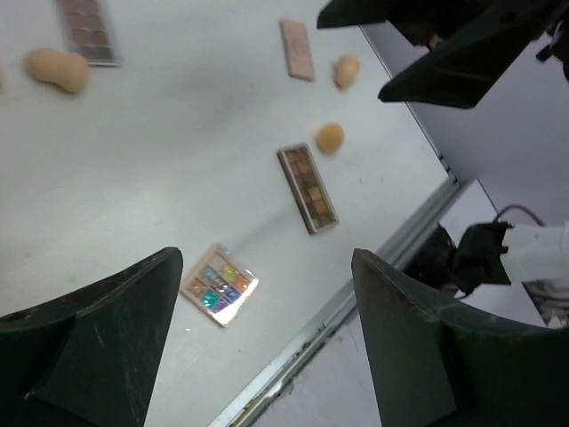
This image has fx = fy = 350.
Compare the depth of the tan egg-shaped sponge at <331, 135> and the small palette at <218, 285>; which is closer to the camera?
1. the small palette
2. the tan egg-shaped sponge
1
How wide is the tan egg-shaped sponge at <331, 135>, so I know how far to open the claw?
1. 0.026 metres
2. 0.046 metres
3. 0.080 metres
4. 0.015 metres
2
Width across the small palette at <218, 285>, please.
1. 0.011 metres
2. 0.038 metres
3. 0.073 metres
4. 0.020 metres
3
